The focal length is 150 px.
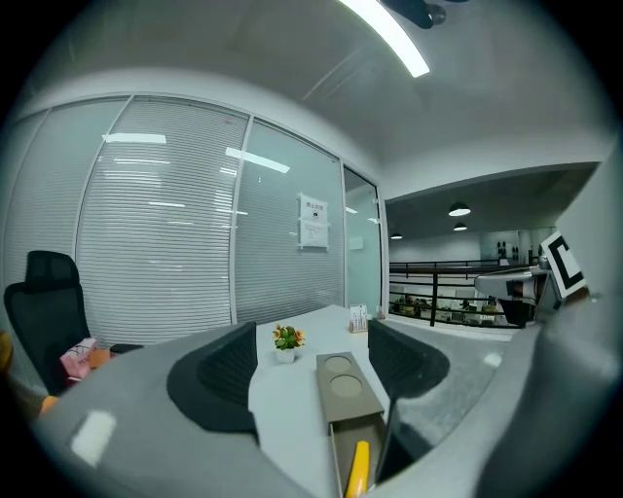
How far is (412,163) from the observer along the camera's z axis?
1.779m

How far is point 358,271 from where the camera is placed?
180.1cm

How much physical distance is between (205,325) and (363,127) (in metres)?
3.170

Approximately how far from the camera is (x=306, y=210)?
4.046ft

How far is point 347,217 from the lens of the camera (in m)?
1.592

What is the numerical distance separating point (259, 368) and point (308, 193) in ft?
4.173

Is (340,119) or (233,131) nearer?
(233,131)

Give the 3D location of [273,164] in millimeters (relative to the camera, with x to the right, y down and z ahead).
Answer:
(-327, -707, 1065)

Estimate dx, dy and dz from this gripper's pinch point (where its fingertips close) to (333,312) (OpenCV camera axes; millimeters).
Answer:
(131, 374, 875)

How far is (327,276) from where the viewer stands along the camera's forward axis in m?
1.361

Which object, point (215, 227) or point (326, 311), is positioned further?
point (326, 311)

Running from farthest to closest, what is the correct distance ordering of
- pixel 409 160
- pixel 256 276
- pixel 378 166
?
pixel 378 166
pixel 409 160
pixel 256 276

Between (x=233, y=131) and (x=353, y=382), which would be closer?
(x=353, y=382)

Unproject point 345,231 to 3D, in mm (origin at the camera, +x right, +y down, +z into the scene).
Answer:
(333, -213, 1527)

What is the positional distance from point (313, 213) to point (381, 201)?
4.752ft

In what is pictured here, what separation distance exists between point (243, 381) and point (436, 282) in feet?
7.845

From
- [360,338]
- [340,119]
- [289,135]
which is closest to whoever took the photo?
[360,338]

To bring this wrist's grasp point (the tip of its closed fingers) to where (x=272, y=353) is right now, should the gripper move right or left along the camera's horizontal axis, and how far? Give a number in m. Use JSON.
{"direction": "left", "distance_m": 0.173}

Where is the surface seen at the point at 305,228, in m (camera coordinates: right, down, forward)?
(-0.070, -0.201, 1.221)

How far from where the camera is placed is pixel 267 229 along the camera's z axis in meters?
1.028

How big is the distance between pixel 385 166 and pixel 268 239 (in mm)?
2330

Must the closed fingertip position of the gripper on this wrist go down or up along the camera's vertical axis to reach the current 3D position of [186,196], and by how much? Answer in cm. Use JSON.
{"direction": "up", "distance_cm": 38.8}

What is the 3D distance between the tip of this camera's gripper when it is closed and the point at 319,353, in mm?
534

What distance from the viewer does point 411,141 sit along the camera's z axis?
173.6 cm

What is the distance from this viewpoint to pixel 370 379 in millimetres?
345

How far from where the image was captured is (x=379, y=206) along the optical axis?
212.5cm

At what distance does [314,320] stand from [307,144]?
1.578 m
